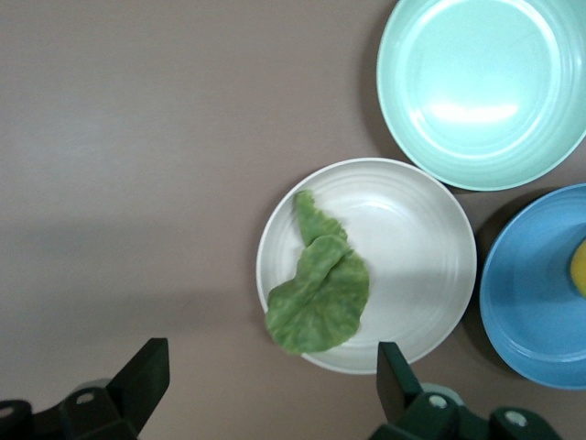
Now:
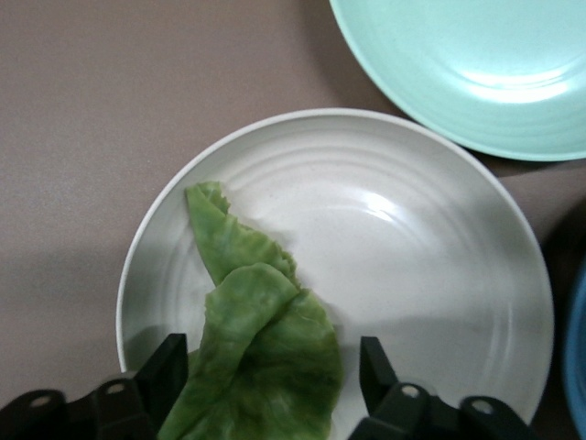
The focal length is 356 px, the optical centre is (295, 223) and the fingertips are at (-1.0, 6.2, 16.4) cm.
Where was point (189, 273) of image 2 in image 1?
[288, 238]
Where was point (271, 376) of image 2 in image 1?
[331, 294]
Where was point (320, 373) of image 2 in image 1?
[357, 294]
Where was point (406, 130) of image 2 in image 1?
[411, 170]
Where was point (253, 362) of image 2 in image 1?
[323, 286]
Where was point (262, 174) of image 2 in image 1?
[333, 186]
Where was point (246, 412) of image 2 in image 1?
[317, 313]
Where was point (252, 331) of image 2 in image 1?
[327, 269]
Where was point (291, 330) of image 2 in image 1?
[345, 270]
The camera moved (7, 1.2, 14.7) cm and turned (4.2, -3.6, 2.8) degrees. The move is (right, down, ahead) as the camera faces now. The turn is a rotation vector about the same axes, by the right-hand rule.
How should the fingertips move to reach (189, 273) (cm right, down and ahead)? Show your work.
Match in image 1: (288, 238)
Lens distortion: small
With the camera's turn undone = (288, 238) rotated by (-4.2, 3.6, -2.8) degrees = (312, 264)
Shift in x = 312 - 189 = 123 px
Pixels from centre = 312 - 295 = 17 px
Depth = (focal length * move right - pixels from centre * move ahead) / shift = (356 * 7 - 17 * 14.7) / 123 = (2492 - 249.9) / 123 = 2242.1 / 123 = 18.2 cm
Right of the camera = (x - centre x) * depth / focal length = (189 - 295) * 18.2 / 356 = -5.4 cm
Down from the camera = (y - centre y) * depth / focal length = (273 - 223) * 18.2 / 356 = 2.6 cm
Offset = (right, down, depth) - fingertips = (-5.4, 2.6, 18.2) - (-1.0, 6.2, 16.4) = (-4.4, -3.6, 1.8) cm
Between the fingers? no
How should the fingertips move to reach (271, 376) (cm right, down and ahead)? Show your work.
Match in image 1: (331, 294)
Lens distortion: small
With the camera's turn undone = (331, 294) rotated by (-4.2, 3.6, -2.8) degrees = (359, 320)
Shift in x = 359 - 271 = 88 px
Pixels from centre = 359 - 295 = 64 px
Depth = (focal length * move right - pixels from centre * move ahead) / shift = (356 * 7 - 64 * 14.7) / 88 = (2492 - 940.8) / 88 = 1551.2 / 88 = 17.6 cm
Right of the camera = (x - centre x) * depth / focal length = (271 - 295) * 17.6 / 356 = -1.2 cm
Down from the camera = (y - centre y) * depth / focal length = (376 - 223) * 17.6 / 356 = 7.6 cm
Offset = (right, down, depth) - fingertips = (-1.2, 7.6, 17.6) - (-1.0, 6.2, 16.4) = (-0.2, 1.4, 1.2) cm
Between the fingers? maybe
